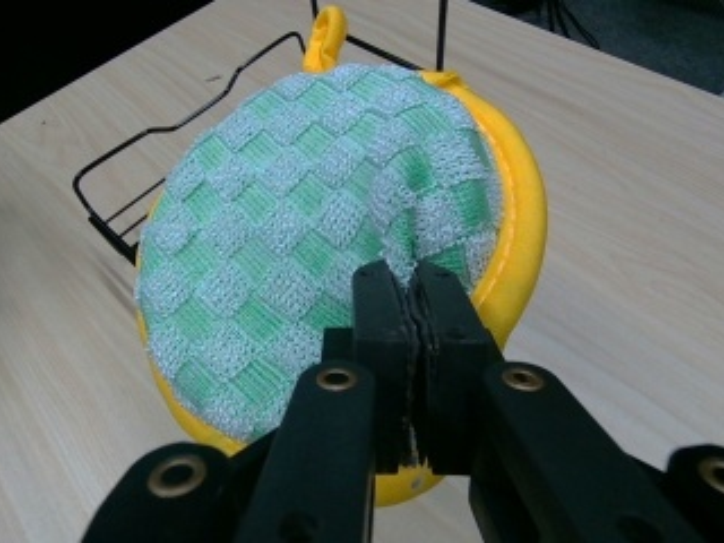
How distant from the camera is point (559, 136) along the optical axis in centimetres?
34.7

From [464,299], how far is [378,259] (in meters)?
0.03

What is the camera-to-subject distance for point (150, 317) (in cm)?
12.9

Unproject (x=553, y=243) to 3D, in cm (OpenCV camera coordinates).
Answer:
(11.6, -1.7, 29.9)

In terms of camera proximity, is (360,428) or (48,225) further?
(48,225)

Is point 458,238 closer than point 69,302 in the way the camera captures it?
Yes

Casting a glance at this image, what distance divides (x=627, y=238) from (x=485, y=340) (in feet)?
0.86

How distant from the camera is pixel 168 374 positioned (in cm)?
12.1

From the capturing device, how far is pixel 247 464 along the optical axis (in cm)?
6.5

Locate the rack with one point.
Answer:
[98,218]

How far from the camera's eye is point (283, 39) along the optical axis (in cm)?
44.5

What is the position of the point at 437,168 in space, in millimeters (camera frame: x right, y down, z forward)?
(18, -25, 118)

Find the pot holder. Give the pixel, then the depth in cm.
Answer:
(320,261), 11.5 cm

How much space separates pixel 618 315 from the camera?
0.27 m

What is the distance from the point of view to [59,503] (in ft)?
0.81

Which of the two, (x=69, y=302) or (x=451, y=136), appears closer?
(x=451, y=136)

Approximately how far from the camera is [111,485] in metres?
0.25

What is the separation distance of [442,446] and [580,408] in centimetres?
2.3

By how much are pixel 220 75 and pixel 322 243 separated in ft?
1.22
